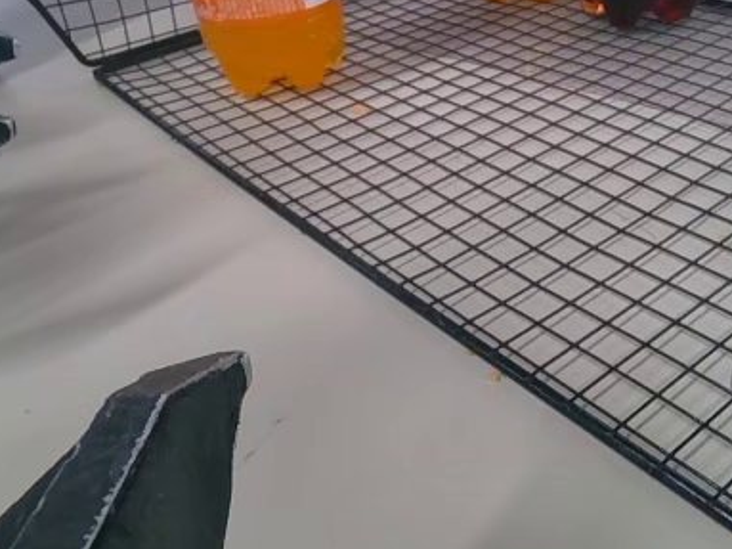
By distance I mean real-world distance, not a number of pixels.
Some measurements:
1. Checking: how far is point <715, 542> from point <662, 282>?
8.4 centimeters
2. Checking: how far is point <499, 419> from point <201, 127>?
20.3 centimeters
3. Checking: how far is point <450, 490> from point <279, 106>?
21.5 centimeters
